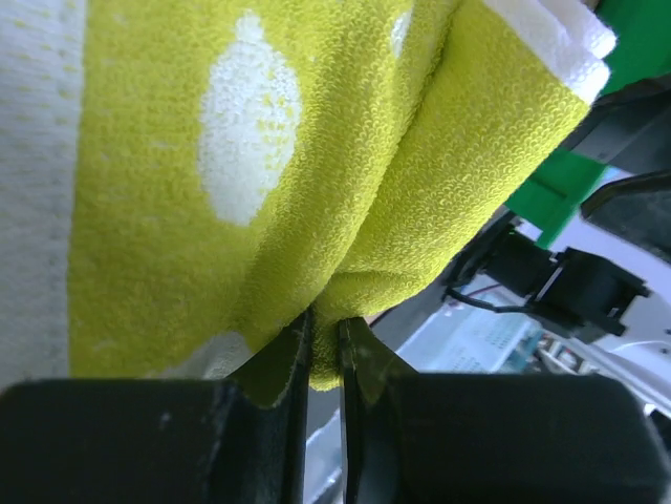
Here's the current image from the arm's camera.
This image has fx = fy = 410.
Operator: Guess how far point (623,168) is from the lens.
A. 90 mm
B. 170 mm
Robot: B
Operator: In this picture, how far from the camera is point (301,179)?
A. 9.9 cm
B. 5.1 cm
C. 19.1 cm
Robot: A
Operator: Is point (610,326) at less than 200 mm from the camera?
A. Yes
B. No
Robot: B
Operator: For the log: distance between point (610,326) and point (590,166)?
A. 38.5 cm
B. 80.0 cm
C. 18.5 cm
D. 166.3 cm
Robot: C
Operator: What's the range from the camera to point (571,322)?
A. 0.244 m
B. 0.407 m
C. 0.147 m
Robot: B
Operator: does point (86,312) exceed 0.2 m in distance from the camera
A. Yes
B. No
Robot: B
